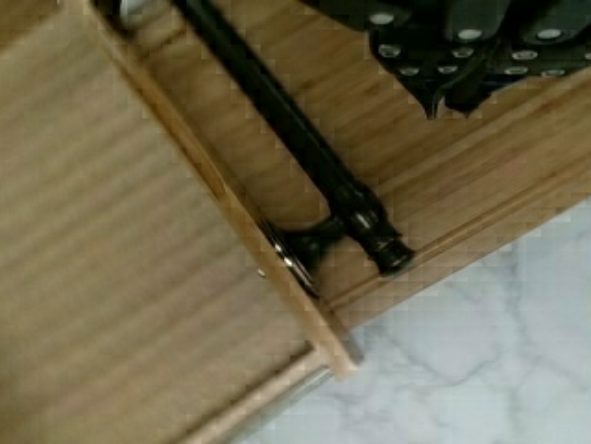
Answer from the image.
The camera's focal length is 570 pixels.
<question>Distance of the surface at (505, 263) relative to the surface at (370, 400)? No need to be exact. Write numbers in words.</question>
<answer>One hundred thirty-three millimetres.</answer>
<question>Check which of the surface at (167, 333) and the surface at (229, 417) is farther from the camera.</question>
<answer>The surface at (167, 333).</answer>
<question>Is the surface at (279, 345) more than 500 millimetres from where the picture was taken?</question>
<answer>No.</answer>
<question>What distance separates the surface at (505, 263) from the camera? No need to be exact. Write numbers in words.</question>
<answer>Three hundred eighty-eight millimetres.</answer>
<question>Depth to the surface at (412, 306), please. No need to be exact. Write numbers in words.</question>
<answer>Three hundred ninety-five millimetres.</answer>
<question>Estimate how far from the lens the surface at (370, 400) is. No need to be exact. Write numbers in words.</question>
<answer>Three hundred ninety-one millimetres.</answer>
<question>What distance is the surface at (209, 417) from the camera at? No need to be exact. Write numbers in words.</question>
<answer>Three hundred eighty millimetres.</answer>
